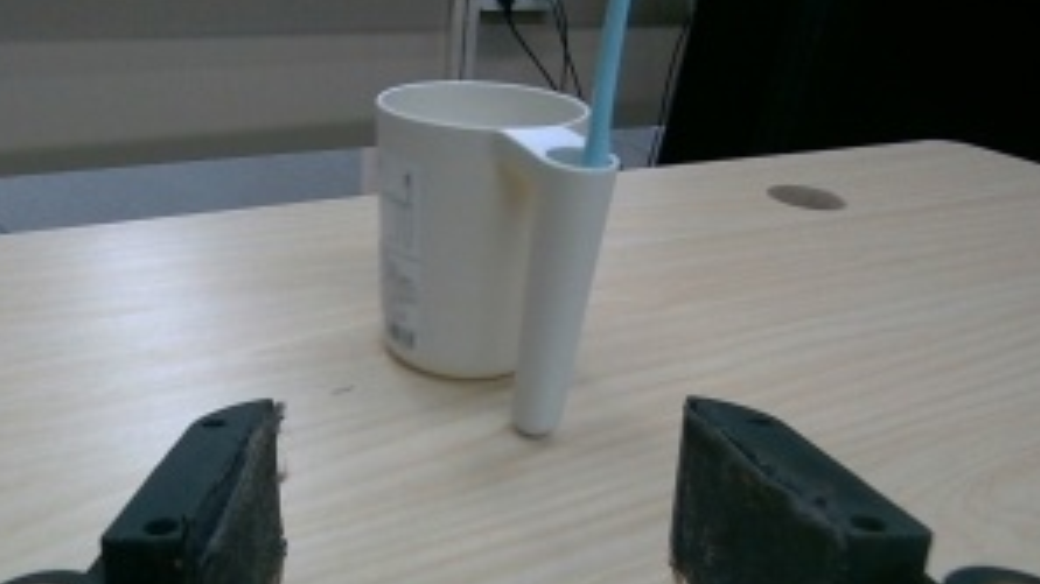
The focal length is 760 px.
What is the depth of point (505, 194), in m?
0.249
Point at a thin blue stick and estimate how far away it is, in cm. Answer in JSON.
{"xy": [597, 117], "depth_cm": 21.1}
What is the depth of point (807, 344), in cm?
33.4
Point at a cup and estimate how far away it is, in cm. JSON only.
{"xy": [495, 204], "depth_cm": 25.1}
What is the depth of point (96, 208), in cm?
160.8
